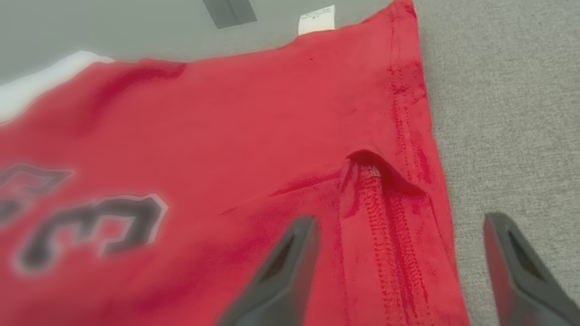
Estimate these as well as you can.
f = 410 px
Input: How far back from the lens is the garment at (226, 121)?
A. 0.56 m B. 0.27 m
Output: B
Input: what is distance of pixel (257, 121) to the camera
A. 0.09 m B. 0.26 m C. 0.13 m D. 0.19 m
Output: B
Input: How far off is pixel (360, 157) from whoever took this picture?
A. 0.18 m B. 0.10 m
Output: A
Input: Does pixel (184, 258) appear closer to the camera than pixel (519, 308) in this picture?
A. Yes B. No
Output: B
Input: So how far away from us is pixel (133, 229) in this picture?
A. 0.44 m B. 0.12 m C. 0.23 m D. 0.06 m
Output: C
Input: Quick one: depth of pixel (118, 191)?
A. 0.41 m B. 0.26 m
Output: B
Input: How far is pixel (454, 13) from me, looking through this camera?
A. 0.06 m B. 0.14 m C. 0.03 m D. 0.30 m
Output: D
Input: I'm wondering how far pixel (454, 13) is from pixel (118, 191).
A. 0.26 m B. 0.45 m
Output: A
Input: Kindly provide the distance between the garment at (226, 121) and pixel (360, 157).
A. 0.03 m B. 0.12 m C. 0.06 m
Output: B
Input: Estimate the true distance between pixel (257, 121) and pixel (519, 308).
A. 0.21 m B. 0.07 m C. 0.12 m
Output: A
